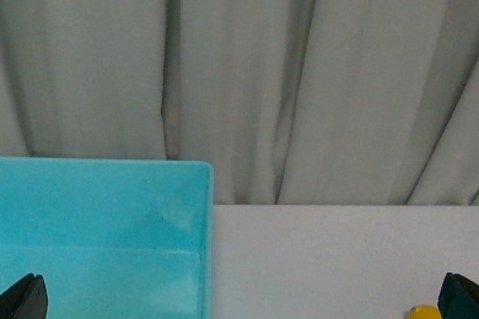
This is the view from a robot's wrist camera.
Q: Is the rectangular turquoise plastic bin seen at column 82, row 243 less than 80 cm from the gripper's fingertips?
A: Yes
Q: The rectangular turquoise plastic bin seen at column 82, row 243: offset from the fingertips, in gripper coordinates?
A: Left 11.7 cm, down 23.7 cm, forward 31.6 cm
